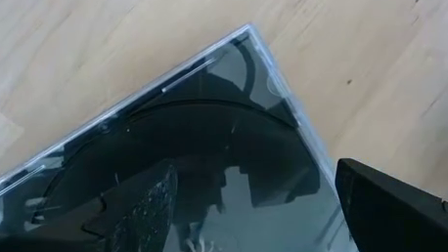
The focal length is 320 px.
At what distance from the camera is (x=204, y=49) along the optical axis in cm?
12.1

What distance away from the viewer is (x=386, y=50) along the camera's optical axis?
138mm

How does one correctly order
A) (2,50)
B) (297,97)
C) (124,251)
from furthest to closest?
(297,97) → (2,50) → (124,251)

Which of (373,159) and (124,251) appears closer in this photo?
(124,251)

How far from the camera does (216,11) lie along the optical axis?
12.1cm

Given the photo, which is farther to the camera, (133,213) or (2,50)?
(2,50)

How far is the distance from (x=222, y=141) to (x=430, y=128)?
0.100 metres

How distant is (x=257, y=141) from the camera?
0.405ft

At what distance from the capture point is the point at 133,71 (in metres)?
0.116

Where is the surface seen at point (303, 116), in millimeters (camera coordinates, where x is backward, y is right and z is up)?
(-131, 33, 4)

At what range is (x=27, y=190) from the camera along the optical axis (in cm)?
11.1

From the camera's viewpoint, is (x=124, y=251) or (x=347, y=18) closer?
(x=124, y=251)

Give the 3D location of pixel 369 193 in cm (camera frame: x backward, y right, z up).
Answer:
(-8.6, 3.9, -1.8)

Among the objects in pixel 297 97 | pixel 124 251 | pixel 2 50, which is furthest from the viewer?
pixel 297 97

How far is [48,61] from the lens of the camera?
4.33 inches

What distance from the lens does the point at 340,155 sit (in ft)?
0.452

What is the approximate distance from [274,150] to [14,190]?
9.6 cm

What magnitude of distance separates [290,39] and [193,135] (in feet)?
0.181

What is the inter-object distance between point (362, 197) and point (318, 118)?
0.051 meters

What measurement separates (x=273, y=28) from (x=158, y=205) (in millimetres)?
81

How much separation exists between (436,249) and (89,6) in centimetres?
12.2

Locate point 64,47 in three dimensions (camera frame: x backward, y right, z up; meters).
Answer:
(-0.111, -0.057, 0.028)

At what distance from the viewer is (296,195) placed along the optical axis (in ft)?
0.426
